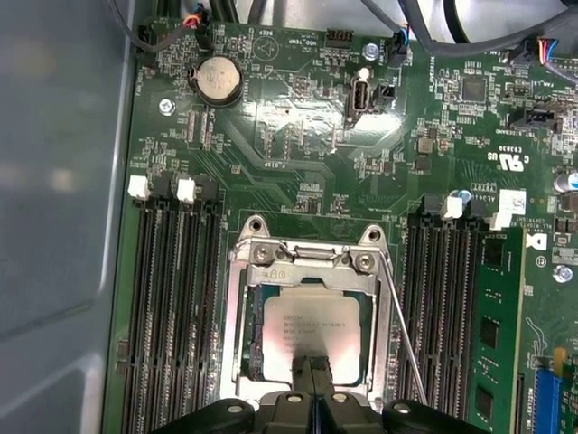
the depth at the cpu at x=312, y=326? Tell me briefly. The camera sees the cpu at x=312, y=326 at a depth of 15.8 centimeters.
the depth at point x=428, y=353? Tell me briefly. The camera sees point x=428, y=353 at a depth of 16.5 centimeters.
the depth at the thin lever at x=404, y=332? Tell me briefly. The camera sees the thin lever at x=404, y=332 at a depth of 16.6 centimeters.
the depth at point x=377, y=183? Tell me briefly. The camera sees point x=377, y=183 at a depth of 17.0 centimeters.
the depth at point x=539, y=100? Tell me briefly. The camera sees point x=539, y=100 at a depth of 17.3 centimeters.
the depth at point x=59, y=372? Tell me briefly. The camera sees point x=59, y=372 at a depth of 13.2 centimeters.
